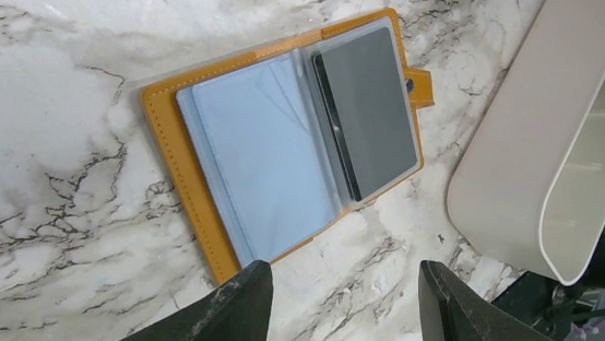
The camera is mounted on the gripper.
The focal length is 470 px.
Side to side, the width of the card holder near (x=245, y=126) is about 9.8 cm.
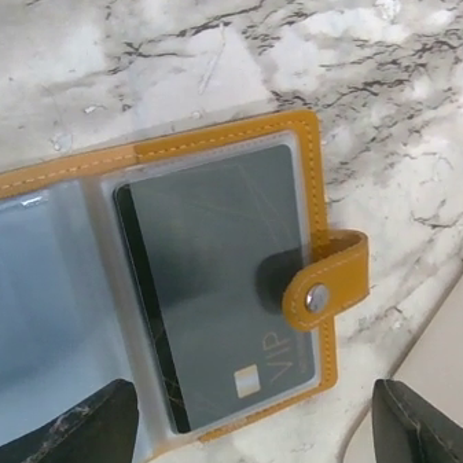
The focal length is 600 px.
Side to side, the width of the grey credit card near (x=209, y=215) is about 5.2 cm.
